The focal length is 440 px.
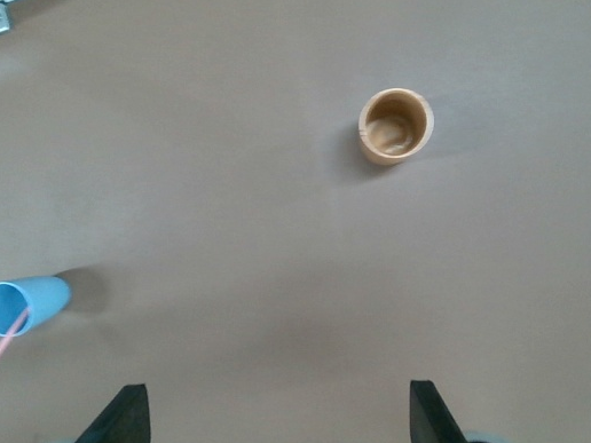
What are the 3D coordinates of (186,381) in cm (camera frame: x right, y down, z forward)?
(-17.5, 25.7, 70.9)

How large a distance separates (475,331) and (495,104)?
326 millimetres

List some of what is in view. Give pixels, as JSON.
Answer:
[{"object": "cup", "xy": [23, 305]}]

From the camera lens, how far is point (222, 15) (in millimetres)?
653

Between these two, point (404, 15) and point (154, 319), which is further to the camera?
point (154, 319)

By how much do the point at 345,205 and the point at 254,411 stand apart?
1.166 ft

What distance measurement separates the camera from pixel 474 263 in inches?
24.84

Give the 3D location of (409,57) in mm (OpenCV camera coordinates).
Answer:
(161, -231, 621)

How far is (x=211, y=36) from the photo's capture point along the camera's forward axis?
65.8 centimetres

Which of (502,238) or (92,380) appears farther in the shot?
(92,380)

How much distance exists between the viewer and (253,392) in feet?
2.279

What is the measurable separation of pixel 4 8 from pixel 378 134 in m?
0.605

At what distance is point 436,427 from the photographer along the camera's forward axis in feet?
0.379

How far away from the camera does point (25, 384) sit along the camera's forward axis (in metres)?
0.751

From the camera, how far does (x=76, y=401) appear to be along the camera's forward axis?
0.740m

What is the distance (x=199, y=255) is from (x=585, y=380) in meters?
0.600

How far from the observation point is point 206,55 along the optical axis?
2.170ft
